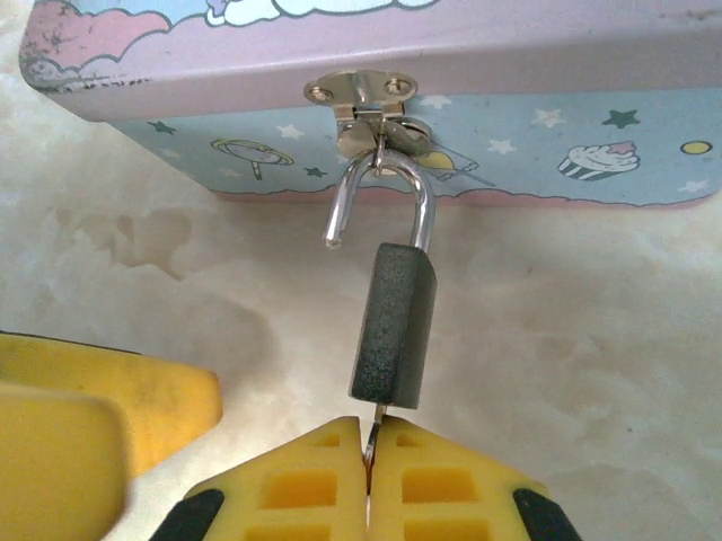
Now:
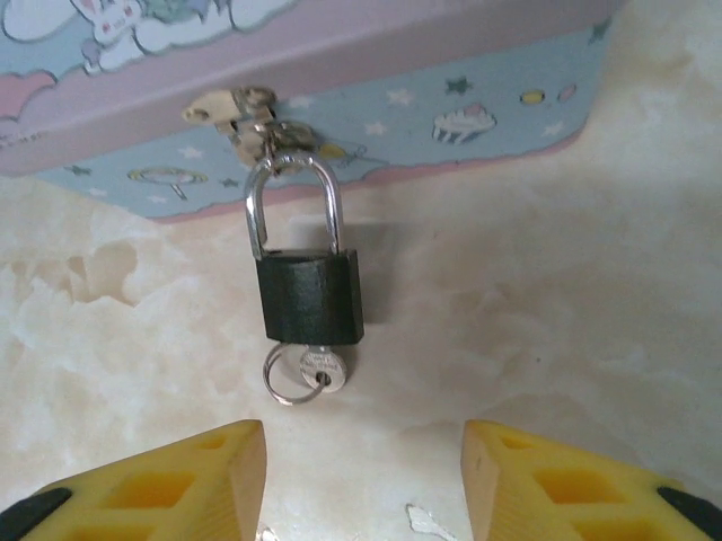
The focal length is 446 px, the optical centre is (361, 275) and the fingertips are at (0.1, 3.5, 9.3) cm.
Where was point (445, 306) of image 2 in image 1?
[529, 348]
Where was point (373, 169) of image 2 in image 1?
[473, 189]
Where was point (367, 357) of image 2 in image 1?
[430, 385]
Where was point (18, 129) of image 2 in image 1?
[117, 71]
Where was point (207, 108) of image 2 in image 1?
[334, 88]
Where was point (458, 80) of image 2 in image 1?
[625, 113]
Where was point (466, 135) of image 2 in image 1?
[595, 173]
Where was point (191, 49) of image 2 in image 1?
[336, 17]
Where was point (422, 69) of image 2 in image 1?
[590, 92]
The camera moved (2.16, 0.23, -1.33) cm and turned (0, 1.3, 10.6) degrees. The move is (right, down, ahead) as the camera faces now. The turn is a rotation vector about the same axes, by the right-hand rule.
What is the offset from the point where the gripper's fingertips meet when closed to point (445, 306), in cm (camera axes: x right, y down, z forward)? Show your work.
Same point in image 1: (529, 348)
Lens distortion: small
Without the rotation = (529, 348) rotated by (0, -1.3, -10.6) degrees = (528, 316)
Parallax in x = 528 - 445 = 83 px
Pixels from centre = 528 - 361 = 167 px
Depth = (focal length * move right - pixels from centre * move ahead) / parallax = (446 * 2.16 - 167 * (-1.33)) / 83 = (963.36 - (-222.11)) / 83 = 1185.47 / 83 = 14.3 cm
Right of the camera = (x - centre x) * depth / focal length = (445 - 361) * 14.3 / 446 = 2.7 cm
Down from the camera = (y - centre y) * depth / focal length = (306 - 275) * 14.3 / 446 = 1.0 cm
From the fingertips = (right, down, depth) - fingertips = (2.7, 1.0, 14.3) - (0.1, 3.5, 9.3) = (2.6, -2.5, 5.0) cm
Between the fingers? no
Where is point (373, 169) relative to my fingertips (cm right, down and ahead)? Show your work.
Same point in image 1: (473, 189)
Lens distortion: small
Without the rotation = (473, 189) rotated by (0, -1.3, -10.6) degrees = (445, 171)
Parallax in x = 445 - 373 = 72 px
Pixels from centre = 445 - 361 = 84 px
Depth = (focal length * move right - pixels from centre * move ahead) / parallax = (446 * 2.16 - 84 * (-1.33)) / 72 = (963.36 - (-111.72)) / 72 = 1075.08 / 72 = 14.9 cm
Right of the camera = (x - centre x) * depth / focal length = (373 - 361) * 14.9 / 446 = 0.4 cm
Down from the camera = (y - centre y) * depth / focal length = (169 - 275) * 14.9 / 446 = -3.5 cm
From the fingertips = (right, down, depth) - fingertips = (0.4, -3.5, 14.9) - (0.1, 3.5, 9.3) = (0.3, -7.0, 5.6) cm
Between the fingers? no
